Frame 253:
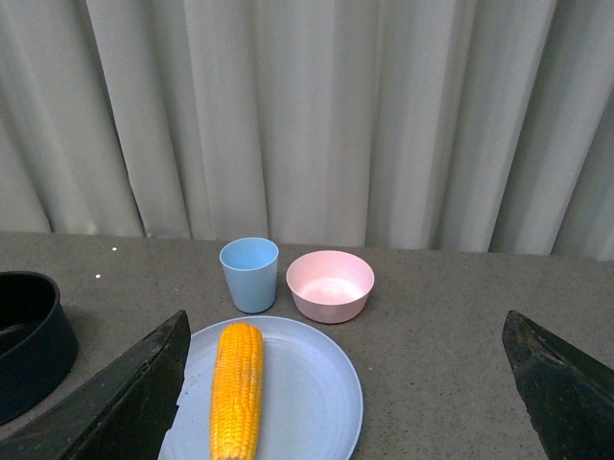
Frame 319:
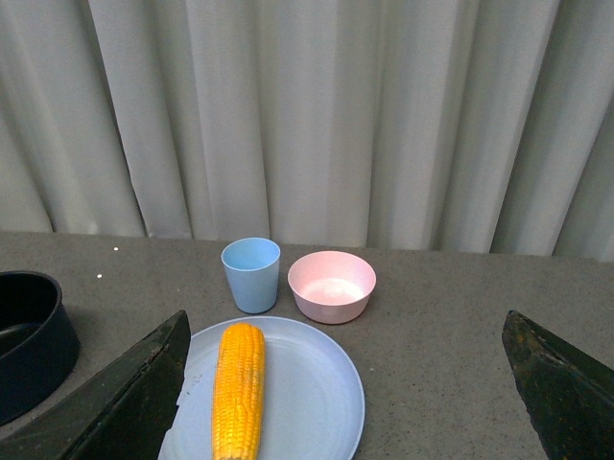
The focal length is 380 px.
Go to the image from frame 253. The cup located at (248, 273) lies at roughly 0.48 m from the camera.
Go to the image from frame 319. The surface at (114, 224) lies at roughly 0.69 m from the camera.
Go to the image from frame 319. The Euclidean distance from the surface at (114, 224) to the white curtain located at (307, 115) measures 0.41 m.
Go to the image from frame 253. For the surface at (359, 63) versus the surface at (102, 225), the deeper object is the surface at (102, 225).
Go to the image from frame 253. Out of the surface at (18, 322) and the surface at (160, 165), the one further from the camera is the surface at (160, 165).
